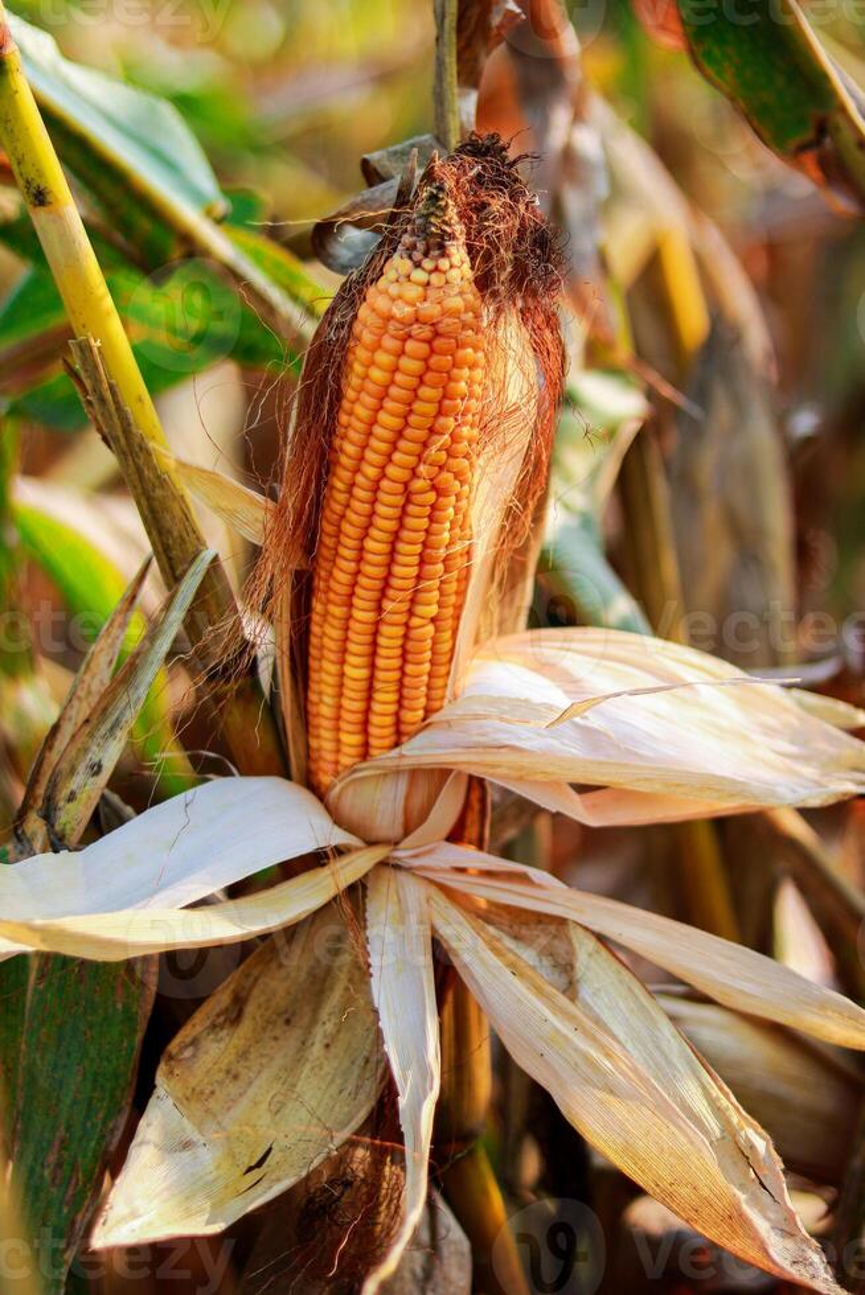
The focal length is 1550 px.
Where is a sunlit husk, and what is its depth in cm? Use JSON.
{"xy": [253, 1089], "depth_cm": 43.6}
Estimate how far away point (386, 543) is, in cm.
43.9
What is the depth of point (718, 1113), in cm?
43.7
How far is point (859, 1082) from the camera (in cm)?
56.1
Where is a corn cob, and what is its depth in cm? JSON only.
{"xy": [397, 501], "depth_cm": 43.2}
